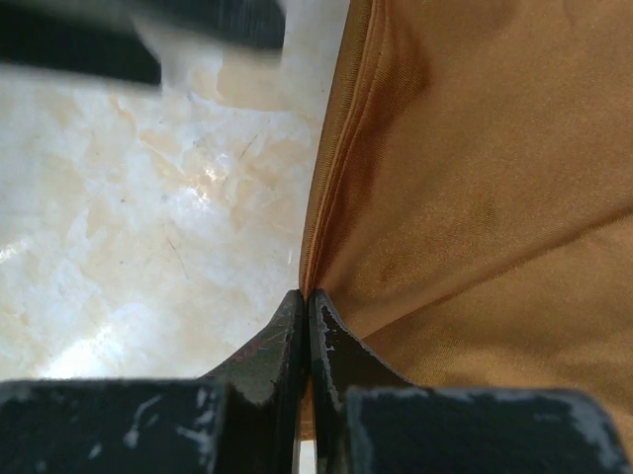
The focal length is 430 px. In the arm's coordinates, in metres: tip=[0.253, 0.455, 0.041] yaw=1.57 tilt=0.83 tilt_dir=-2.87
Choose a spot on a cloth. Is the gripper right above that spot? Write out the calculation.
Cloth: at (521, 241)
Where the gripper would land: (323, 288)
Offset right in the picture ~ 0.069 m
Offset up in the picture ~ 0.021 m
Picture right, in the arm's axes = (cos(yaw), sin(yaw)) = (cos(1.57), sin(1.57)) = (0.001, 1.000)
Picture up, in the arm's axes = (-sin(yaw), cos(yaw)) = (-1.000, 0.001)
Move = offset right * picture right + offset up * picture up = 0.069 * (0.001, 1.000) + 0.021 * (-1.000, 0.001) = (-0.021, 0.069) m
New position = tip + move = (0.253, 0.455) + (-0.021, 0.069) = (0.232, 0.524) m
Distance to move = sqrt((-0.021)**2 + 0.069**2) = 0.072 m
Lined up (within 0.02 m)? 0.072 >= 0.02, so no
